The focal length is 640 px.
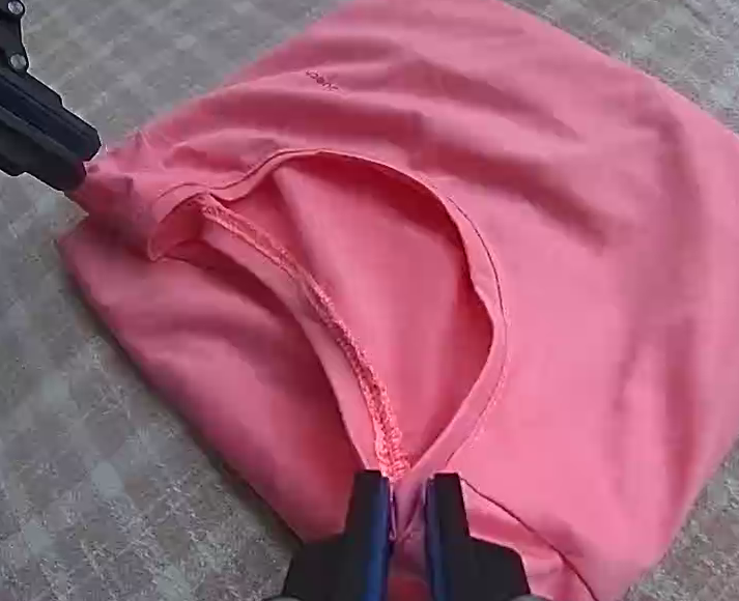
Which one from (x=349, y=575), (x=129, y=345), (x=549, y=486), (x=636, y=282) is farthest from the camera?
(x=129, y=345)

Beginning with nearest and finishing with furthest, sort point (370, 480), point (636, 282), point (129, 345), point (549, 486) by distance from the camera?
point (370, 480) → point (549, 486) → point (636, 282) → point (129, 345)

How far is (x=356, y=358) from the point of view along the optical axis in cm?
18.1

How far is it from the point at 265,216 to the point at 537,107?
11.3 cm

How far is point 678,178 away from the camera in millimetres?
211

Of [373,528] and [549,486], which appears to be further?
[549,486]

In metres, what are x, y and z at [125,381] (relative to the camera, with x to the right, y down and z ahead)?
(-0.097, 0.031, 0.238)

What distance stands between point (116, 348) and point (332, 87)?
0.141m

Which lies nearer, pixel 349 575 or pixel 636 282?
pixel 349 575

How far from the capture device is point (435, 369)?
18.2 cm

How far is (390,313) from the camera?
19.4 cm

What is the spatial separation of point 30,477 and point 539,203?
8.76 inches

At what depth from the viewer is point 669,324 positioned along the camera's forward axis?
0.188 m

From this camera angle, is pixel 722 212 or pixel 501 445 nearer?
pixel 501 445

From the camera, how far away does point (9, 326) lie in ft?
0.859

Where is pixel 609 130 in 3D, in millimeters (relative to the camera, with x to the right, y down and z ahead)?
(92, -67, 229)

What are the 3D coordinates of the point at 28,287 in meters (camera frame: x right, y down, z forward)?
(-0.162, -0.007, 0.271)

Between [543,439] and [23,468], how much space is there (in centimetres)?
20.0

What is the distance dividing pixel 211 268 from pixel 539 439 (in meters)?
0.132

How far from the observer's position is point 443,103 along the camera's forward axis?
0.813 ft

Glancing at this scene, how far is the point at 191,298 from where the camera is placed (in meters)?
0.227

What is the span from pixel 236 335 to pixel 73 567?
0.358 feet

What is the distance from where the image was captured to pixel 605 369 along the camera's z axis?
0.182 metres
